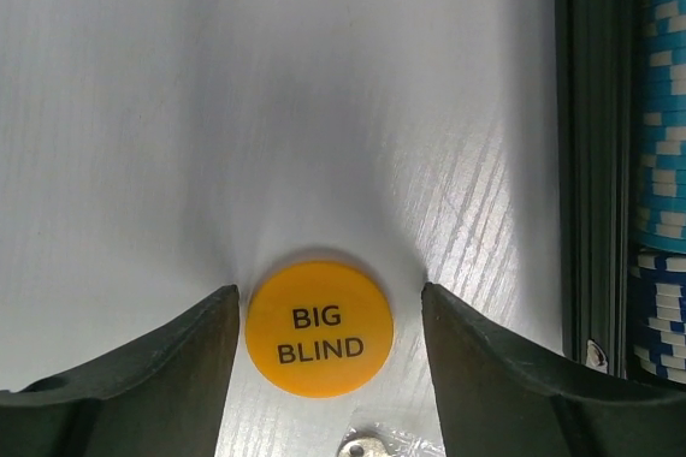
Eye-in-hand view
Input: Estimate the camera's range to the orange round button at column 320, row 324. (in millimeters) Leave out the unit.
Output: 152
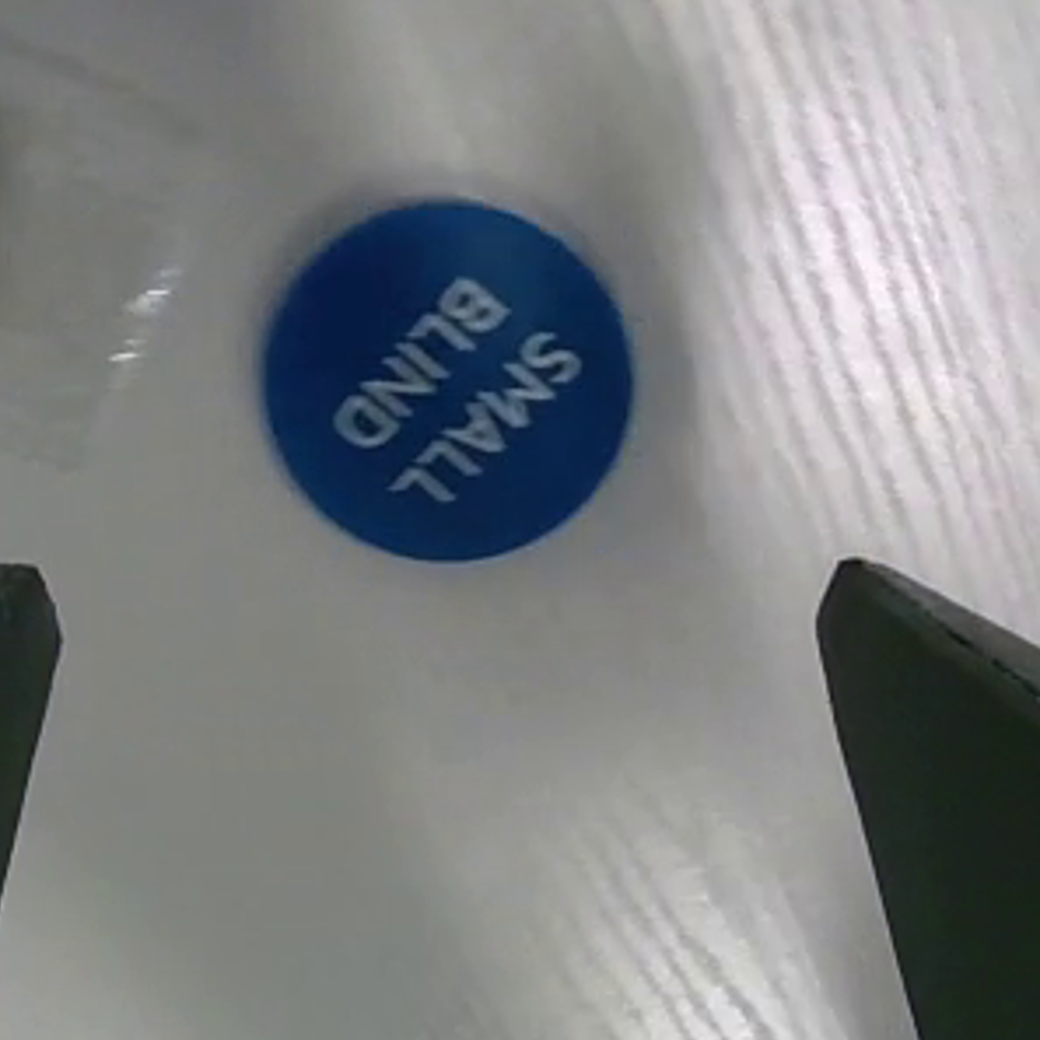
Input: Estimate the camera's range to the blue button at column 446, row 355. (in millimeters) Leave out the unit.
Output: 177
